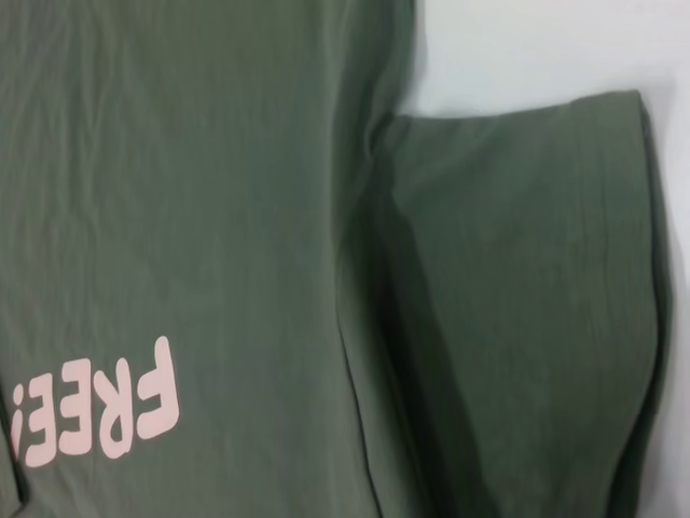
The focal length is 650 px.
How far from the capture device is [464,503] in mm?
220

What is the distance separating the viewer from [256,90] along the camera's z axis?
315 millimetres

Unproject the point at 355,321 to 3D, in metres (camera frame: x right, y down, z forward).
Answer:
(0.001, 0.021, 0.232)

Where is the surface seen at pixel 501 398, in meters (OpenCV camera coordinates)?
(0.050, 0.045, 0.217)

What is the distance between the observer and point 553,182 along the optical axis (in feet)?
0.698

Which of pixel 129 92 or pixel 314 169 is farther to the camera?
pixel 129 92

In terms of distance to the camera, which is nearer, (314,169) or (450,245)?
(450,245)

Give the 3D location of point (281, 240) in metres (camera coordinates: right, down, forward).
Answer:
(-0.031, -0.010, 0.290)

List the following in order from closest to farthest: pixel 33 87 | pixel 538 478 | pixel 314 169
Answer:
1. pixel 538 478
2. pixel 314 169
3. pixel 33 87

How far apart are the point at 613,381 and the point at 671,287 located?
32 millimetres

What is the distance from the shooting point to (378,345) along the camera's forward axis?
0.233m

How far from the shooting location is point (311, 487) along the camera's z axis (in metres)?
0.263

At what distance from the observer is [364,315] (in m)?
0.233

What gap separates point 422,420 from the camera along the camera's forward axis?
0.231 metres

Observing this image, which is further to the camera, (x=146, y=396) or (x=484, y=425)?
(x=146, y=396)

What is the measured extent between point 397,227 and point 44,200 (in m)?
0.300

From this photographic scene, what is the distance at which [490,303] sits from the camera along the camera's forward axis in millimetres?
223

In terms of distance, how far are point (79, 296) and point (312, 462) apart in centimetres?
20.9

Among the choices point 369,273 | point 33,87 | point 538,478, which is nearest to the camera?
point 538,478

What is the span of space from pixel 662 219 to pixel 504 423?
80mm

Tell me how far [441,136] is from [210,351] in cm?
15.3

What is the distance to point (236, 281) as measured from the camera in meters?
0.307

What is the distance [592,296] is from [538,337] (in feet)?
0.070
